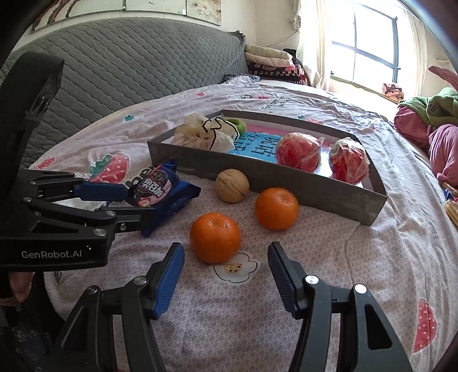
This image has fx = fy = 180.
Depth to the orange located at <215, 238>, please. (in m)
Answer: It's roughly 0.120 meters from the lens.
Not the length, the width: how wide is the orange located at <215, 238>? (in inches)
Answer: Probably around 1.5 inches.
